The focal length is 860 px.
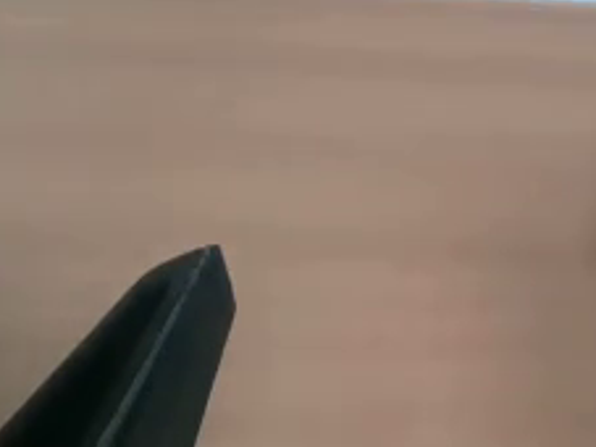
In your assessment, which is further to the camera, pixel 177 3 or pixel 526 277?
pixel 177 3

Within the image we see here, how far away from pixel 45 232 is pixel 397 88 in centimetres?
28.0

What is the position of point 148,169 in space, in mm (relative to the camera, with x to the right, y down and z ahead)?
(-97, -35, 629)

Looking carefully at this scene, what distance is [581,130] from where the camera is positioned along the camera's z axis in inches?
25.90

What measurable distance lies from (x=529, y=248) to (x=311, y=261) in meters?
0.149

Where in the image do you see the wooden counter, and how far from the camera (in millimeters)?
(174,138), 650 millimeters

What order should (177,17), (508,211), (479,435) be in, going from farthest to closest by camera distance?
(177,17) > (508,211) > (479,435)

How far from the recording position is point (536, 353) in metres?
0.520

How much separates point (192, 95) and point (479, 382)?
0.315 meters

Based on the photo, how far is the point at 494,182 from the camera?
620 millimetres

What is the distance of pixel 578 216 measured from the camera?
0.596 meters

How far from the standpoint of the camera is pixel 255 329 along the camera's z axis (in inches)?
21.16

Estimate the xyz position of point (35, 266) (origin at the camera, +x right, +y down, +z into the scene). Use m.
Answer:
(-0.156, 0.029, 0.574)

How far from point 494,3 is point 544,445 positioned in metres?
0.440

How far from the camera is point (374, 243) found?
1.912 ft

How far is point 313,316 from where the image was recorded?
1.781 feet

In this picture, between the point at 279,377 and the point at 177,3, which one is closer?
the point at 279,377

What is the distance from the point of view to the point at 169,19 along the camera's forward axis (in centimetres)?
73.9
